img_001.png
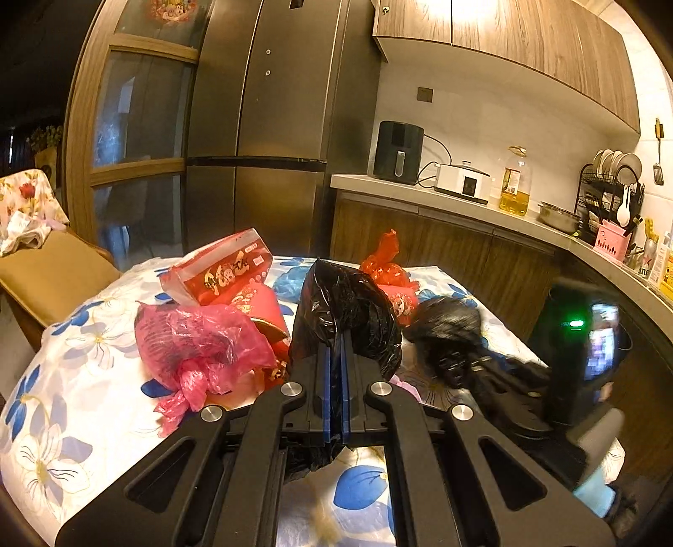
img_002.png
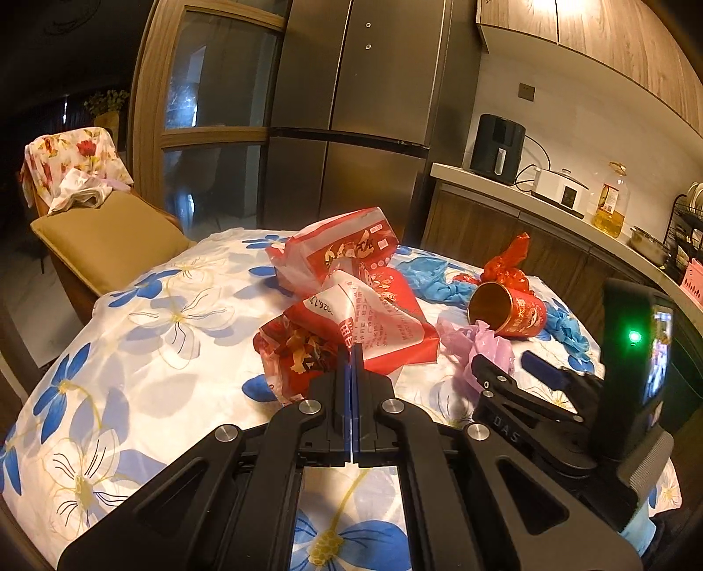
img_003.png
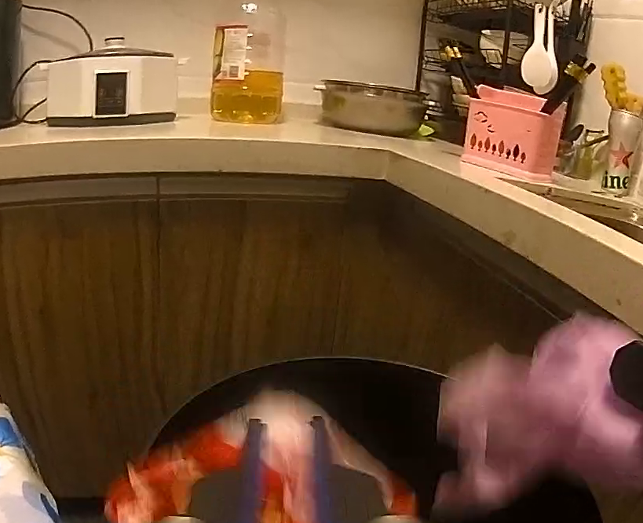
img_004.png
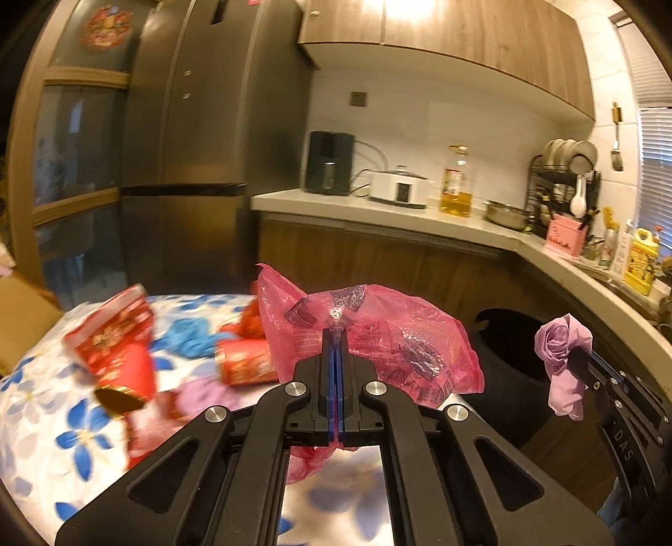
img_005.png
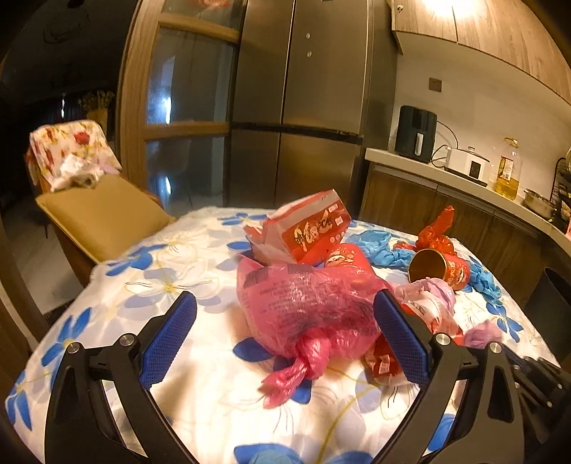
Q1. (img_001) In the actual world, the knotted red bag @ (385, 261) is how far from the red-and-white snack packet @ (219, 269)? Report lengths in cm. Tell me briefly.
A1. Straight-line distance, the knotted red bag @ (385, 261) to the red-and-white snack packet @ (219, 269): 24.1 cm.

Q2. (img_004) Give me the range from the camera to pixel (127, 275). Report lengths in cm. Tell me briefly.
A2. Relative to the camera, pixel (127, 275) sits at a depth of 104.1 cm.

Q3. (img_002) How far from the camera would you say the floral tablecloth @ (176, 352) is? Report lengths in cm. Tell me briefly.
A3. The range from the camera to the floral tablecloth @ (176, 352) is 18.1 cm.

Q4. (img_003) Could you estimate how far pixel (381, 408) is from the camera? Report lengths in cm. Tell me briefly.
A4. Pixel (381, 408) appears at a camera distance of 30.1 cm.

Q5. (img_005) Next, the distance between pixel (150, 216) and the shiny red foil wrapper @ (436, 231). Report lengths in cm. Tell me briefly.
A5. Measured in 3D, the distance from pixel (150, 216) to the shiny red foil wrapper @ (436, 231) is 76.4 cm.

